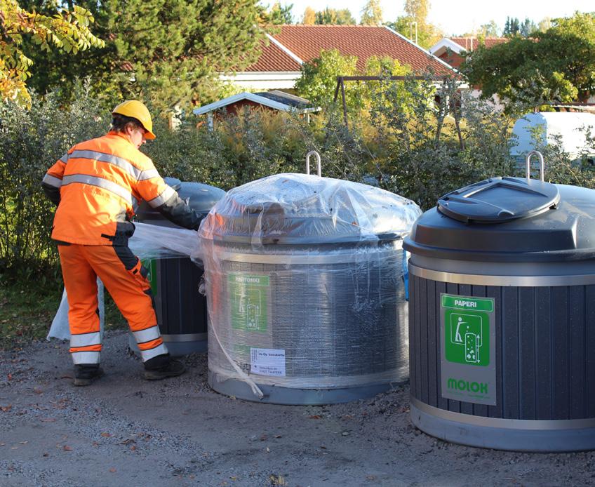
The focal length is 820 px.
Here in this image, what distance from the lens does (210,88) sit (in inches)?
893

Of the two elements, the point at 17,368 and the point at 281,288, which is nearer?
the point at 281,288

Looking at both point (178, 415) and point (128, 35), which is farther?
point (128, 35)

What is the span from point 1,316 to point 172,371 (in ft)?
9.58

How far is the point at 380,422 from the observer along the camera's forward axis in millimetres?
4301

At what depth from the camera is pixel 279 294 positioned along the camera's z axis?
4.45 metres

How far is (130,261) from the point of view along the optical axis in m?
5.04

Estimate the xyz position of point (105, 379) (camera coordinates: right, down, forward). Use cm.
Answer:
(-127, 90, 541)

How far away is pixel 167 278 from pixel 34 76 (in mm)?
16126

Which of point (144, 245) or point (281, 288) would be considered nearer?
point (281, 288)

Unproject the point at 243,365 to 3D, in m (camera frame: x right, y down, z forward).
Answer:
(-0.31, 0.70, 4.65)

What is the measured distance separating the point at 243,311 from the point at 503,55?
23144 mm

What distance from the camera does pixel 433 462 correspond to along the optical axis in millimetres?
3709

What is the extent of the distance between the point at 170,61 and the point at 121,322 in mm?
15540

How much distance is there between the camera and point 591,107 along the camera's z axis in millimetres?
15445

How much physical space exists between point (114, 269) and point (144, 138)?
99 centimetres

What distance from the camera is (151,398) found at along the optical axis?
16.2 ft

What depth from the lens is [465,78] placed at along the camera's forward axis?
726 cm

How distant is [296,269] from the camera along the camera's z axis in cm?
441

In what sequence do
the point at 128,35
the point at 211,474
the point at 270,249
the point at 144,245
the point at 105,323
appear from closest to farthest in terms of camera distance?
1. the point at 211,474
2. the point at 270,249
3. the point at 144,245
4. the point at 105,323
5. the point at 128,35

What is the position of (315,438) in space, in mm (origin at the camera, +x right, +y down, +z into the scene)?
(90, 984, 4125)

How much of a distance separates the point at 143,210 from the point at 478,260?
2.89m

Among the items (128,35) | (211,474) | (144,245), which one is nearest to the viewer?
(211,474)
